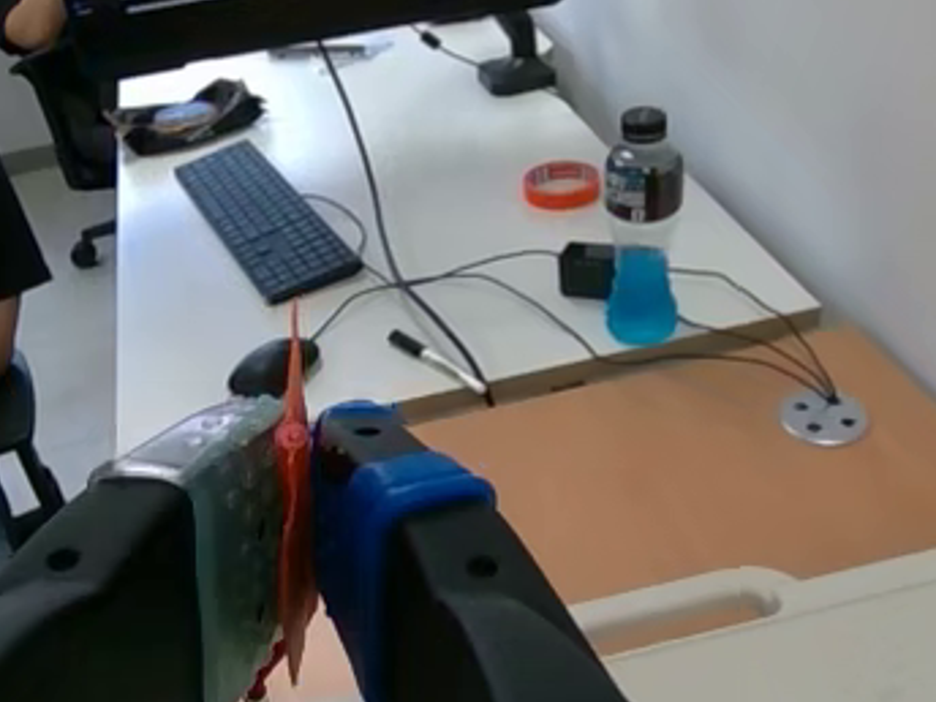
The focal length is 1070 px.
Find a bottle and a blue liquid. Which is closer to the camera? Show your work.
Bottle: at (643, 186), depth ≈ 92.6 cm
Blue liquid: at (643, 300), depth ≈ 102.2 cm
Compare the depths: 92.6 < 102.2
Closer: bottle
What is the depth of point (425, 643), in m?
0.09
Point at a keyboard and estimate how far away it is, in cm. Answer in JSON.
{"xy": [268, 227], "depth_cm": 128.2}
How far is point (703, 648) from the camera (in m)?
0.49
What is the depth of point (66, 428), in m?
2.24
